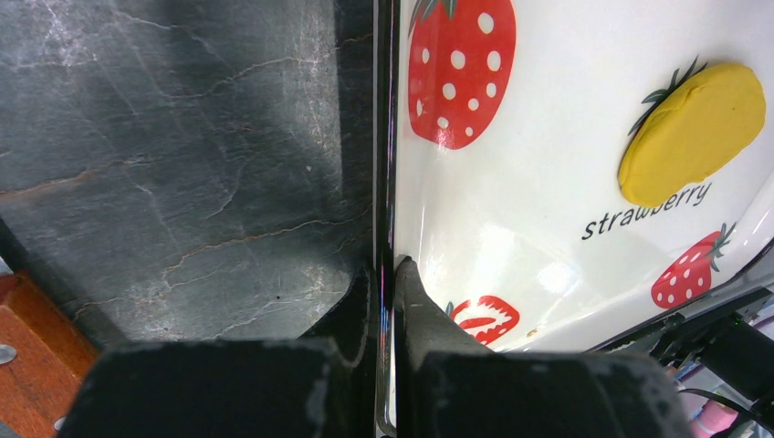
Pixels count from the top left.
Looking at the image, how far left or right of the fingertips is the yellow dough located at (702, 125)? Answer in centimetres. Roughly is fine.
15 right

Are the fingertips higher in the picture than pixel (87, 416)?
yes

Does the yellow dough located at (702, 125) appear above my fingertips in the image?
yes

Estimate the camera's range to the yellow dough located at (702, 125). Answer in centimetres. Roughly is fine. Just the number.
18

